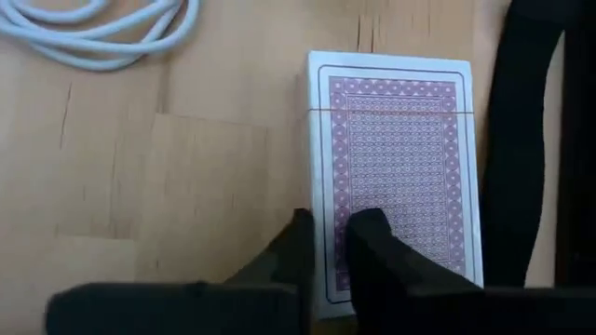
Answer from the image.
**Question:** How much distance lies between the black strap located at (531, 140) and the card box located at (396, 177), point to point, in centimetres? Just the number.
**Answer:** 8.0

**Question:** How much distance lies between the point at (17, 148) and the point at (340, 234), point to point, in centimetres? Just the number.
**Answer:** 11.0

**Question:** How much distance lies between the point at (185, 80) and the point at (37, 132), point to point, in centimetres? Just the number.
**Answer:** 5.1

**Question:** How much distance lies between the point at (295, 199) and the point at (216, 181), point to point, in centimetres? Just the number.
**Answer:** 3.0

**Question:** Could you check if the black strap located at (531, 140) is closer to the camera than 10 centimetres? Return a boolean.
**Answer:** False

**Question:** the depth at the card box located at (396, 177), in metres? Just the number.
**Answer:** 0.106

